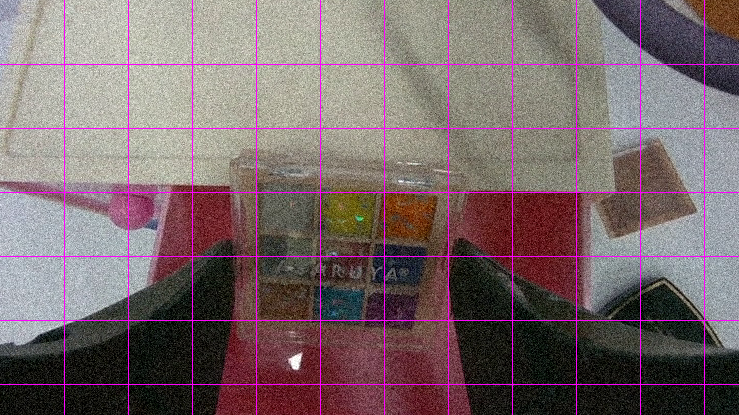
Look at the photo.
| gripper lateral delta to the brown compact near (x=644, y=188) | 24.6 centimetres right |
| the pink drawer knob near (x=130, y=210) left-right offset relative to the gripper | 9.5 centimetres left |
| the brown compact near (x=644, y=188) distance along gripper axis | 15.0 centimetres |
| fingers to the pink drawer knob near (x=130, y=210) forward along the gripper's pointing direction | 3.8 centimetres |
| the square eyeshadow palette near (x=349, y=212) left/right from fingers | 0.2 centimetres right |
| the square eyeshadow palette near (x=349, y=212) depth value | 13.0 centimetres |
